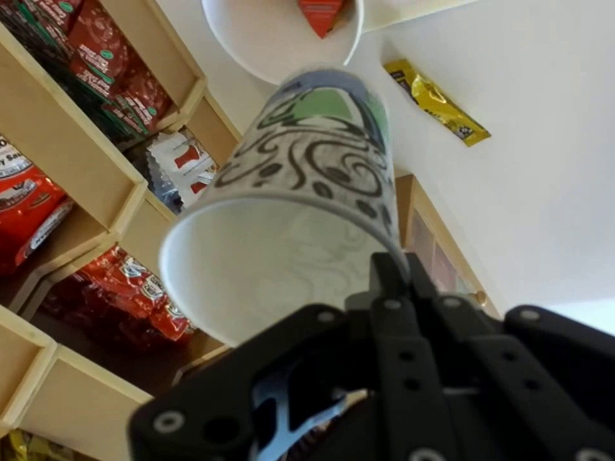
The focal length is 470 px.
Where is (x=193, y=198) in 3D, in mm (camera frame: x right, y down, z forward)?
(-107, -30, 438)

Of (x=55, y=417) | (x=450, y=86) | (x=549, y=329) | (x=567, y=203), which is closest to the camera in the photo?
(x=549, y=329)

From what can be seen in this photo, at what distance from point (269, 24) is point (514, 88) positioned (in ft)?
0.658

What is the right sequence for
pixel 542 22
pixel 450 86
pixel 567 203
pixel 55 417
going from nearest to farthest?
pixel 55 417
pixel 542 22
pixel 450 86
pixel 567 203

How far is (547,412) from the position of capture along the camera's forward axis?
0.079 meters

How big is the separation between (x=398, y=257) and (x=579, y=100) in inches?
12.11

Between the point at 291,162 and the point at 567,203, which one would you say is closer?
the point at 291,162

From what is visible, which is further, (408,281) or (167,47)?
(167,47)

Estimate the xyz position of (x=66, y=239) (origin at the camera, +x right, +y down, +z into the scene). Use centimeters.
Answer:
(-17.2, 0.6, 33.5)

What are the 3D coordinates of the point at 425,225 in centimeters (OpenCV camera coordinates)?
(11.7, -0.5, 47.0)

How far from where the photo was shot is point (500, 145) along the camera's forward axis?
42.0cm

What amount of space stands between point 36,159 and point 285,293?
0.190 metres

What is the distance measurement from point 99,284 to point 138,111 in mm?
143

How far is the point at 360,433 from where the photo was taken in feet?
0.276

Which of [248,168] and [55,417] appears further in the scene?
[55,417]

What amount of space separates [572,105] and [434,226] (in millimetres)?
170

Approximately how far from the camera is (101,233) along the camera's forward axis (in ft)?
1.075

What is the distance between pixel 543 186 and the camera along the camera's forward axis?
44.5 centimetres

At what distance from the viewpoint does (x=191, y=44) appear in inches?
16.01

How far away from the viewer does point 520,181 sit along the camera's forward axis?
0.448 metres

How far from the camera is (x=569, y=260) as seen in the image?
0.518 m

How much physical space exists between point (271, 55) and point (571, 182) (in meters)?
0.302

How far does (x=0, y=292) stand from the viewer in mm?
327
